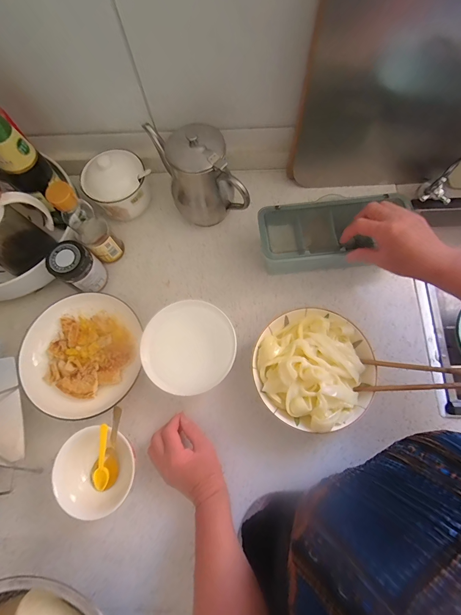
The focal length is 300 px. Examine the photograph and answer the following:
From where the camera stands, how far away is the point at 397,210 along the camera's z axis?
16.19 inches

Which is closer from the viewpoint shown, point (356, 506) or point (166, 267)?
point (356, 506)

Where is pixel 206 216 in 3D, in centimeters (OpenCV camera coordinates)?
(-4.4, -16.8, 55.8)

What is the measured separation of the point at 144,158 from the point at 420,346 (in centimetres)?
62.3

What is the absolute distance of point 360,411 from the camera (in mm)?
426

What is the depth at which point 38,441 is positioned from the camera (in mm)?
479

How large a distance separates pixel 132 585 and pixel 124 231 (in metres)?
0.57

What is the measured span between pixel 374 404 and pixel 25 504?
0.57 m

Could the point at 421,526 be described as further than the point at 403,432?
No

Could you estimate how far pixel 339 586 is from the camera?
0.21 meters

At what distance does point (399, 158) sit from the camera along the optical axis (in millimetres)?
599

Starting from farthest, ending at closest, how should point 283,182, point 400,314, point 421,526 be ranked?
point 283,182, point 400,314, point 421,526

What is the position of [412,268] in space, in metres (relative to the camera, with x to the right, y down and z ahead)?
(0.237, -0.050, 0.392)

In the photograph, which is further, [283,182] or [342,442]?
[283,182]

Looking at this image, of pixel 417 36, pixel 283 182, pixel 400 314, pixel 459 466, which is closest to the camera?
pixel 459 466

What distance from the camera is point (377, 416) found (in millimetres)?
482

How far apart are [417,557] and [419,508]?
4.4 cm

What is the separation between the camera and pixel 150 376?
0.45 metres

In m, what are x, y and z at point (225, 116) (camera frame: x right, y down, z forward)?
(-0.009, -0.337, 0.531)

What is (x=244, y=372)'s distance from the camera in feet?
1.65

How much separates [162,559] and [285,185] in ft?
2.18

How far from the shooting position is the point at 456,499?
0.23 m

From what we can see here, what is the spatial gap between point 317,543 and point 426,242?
0.36 meters
